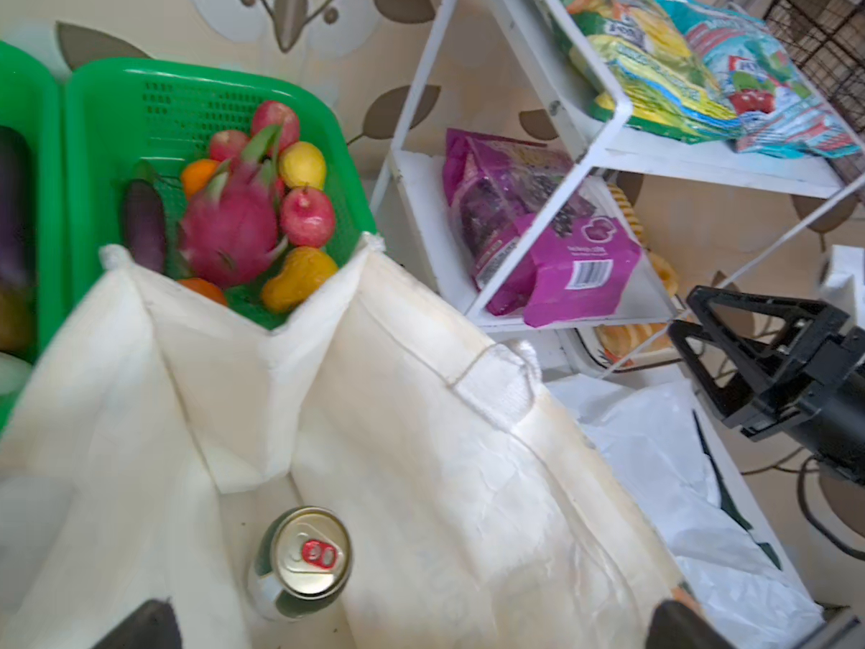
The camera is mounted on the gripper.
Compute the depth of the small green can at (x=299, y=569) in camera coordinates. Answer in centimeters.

Its depth is about 31.1 centimeters.

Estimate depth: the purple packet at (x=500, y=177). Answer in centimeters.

39.9 centimeters or so.

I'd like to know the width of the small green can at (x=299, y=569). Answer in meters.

It's about 0.060 meters across.

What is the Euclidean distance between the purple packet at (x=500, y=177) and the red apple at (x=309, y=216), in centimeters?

Around 21.1 centimeters.

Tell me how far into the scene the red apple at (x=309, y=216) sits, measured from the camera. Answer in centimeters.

Looks like 50.5 centimeters.

